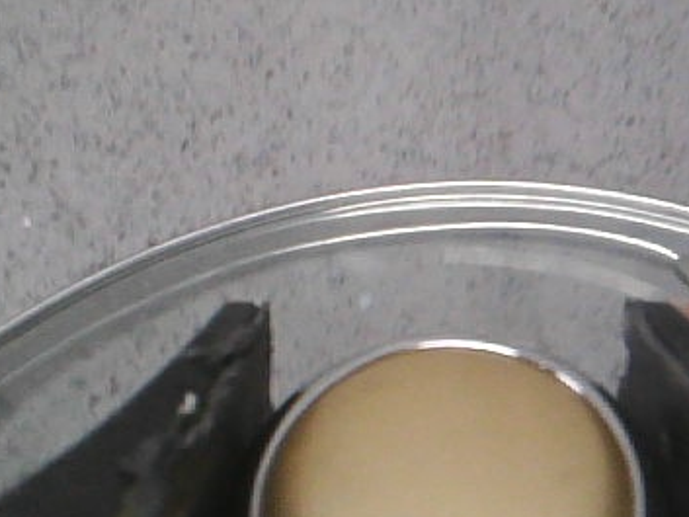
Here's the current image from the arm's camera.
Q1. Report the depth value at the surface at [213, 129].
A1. 267 mm

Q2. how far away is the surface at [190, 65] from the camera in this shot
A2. 286 mm

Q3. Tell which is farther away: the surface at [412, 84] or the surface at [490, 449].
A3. the surface at [412, 84]

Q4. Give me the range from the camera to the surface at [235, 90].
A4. 278 mm

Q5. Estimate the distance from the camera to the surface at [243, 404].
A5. 100 mm

